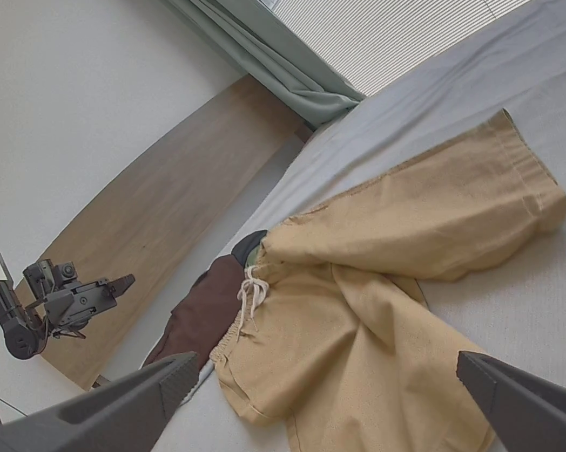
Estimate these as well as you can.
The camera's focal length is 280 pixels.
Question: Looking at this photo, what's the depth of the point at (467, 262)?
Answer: I'd say 18.0 centimeters.

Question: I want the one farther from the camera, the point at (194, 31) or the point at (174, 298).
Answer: The point at (194, 31) lies farther out.

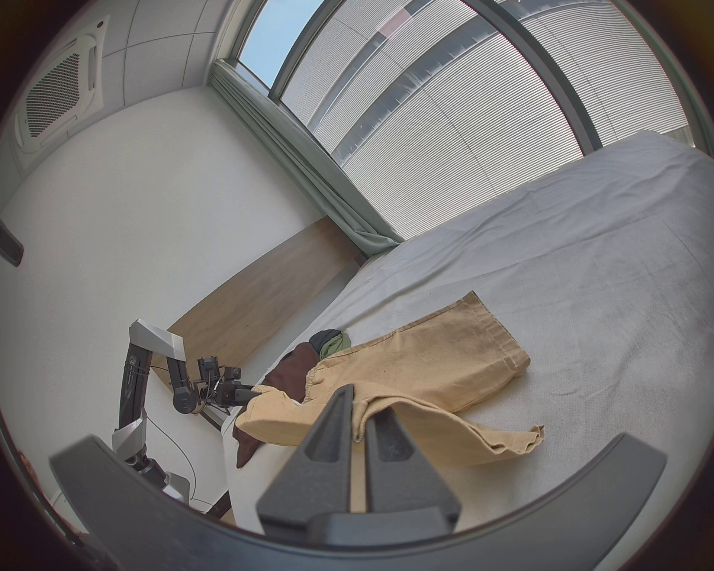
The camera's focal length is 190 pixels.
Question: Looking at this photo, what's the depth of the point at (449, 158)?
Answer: I'd say 89.0 centimeters.

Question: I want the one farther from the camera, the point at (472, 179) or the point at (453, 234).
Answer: The point at (472, 179) lies farther out.

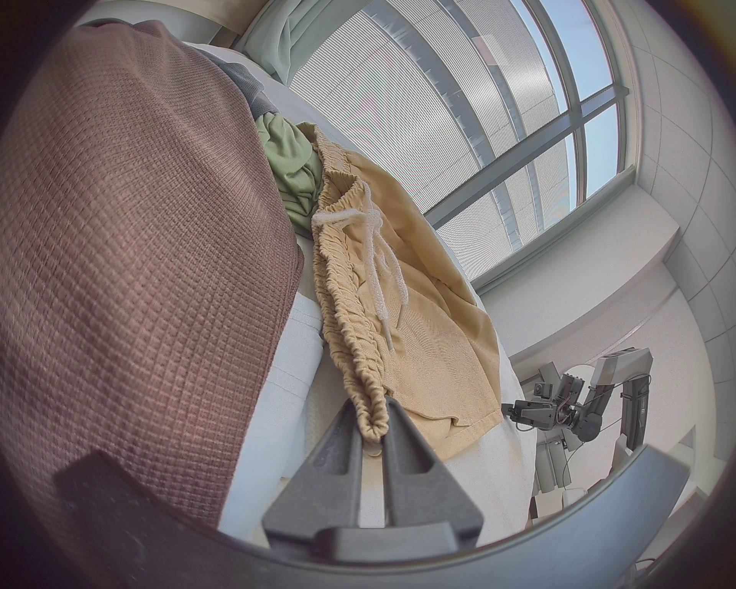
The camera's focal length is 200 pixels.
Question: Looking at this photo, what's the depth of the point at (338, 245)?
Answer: I'd say 12.2 centimeters.

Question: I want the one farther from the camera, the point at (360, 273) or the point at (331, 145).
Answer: The point at (331, 145) lies farther out.

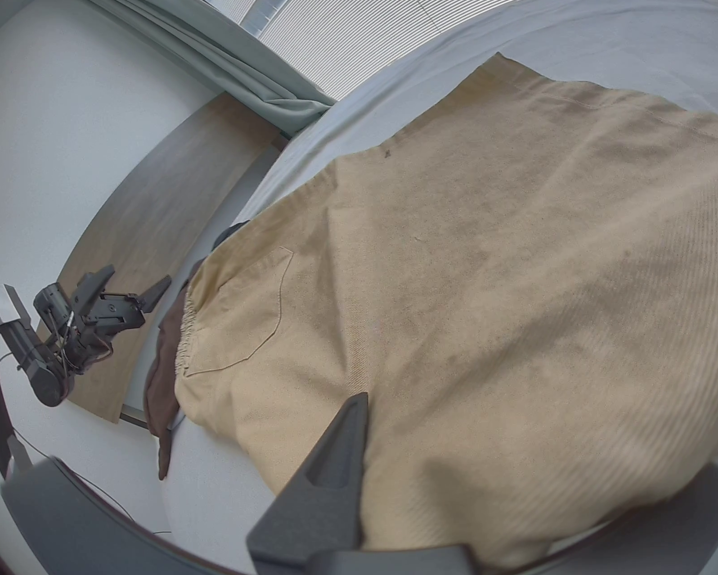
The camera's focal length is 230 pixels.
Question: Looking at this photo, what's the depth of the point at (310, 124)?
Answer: I'd say 96.4 centimeters.

